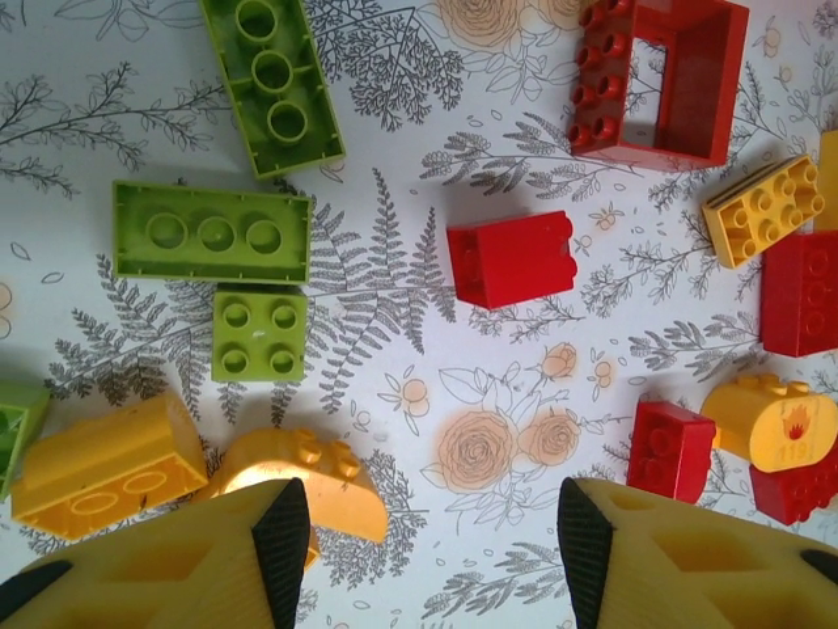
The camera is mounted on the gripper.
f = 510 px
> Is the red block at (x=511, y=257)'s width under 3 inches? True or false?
true
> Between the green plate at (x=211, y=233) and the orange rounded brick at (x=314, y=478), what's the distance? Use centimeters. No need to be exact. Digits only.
9
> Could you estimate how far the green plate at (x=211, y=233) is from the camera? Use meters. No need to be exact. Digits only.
0.18
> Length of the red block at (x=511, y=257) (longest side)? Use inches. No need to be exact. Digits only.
2
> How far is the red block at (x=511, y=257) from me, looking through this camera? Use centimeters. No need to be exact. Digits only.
19
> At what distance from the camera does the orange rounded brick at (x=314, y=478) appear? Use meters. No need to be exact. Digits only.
0.18
